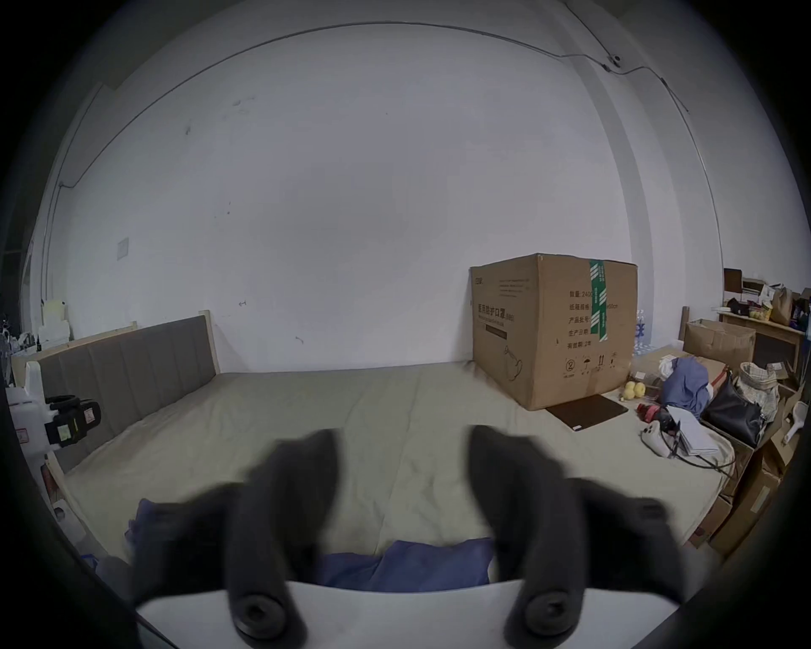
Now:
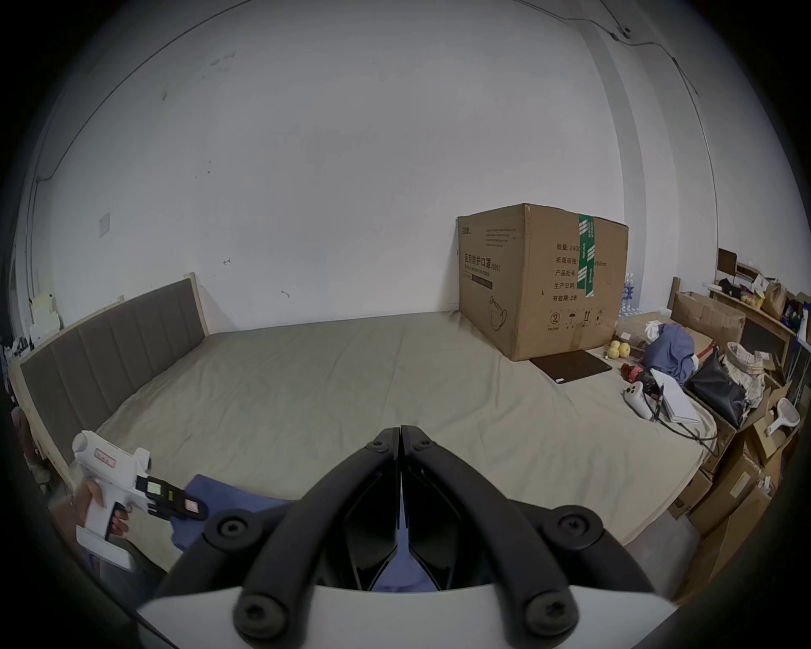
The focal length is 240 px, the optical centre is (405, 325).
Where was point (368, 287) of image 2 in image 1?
[383, 337]
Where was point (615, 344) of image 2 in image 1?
[630, 384]
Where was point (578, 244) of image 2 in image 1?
[590, 289]
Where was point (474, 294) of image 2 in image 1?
[488, 344]
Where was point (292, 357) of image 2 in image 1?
[305, 404]
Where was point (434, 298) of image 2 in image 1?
[448, 348]
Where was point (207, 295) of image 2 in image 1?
[221, 334]
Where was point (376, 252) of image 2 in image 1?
[391, 302]
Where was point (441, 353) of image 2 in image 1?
[456, 405]
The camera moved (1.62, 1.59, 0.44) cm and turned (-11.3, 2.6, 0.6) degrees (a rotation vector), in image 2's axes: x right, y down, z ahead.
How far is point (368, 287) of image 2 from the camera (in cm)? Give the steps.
In image 1: (383, 337)
Lens distortion: small
Corrected for the turn = (383, 337) rotated by (11.3, -2.6, -0.6) degrees = (372, 290)
Disparity in x = 372 - 368 = 4 px, too small to triangulate
Depth: about 120.0 cm
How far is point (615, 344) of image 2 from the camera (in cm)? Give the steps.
In image 1: (630, 384)
Lens distortion: too large to triangulate
Depth: about 69.8 cm
